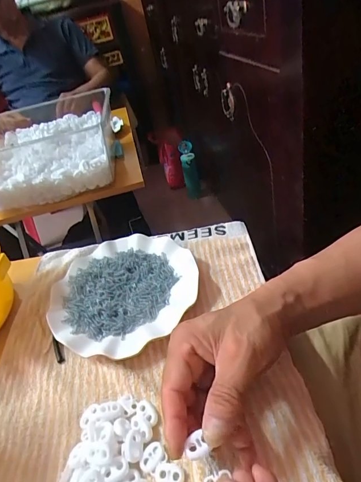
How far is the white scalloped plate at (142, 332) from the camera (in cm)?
43.0
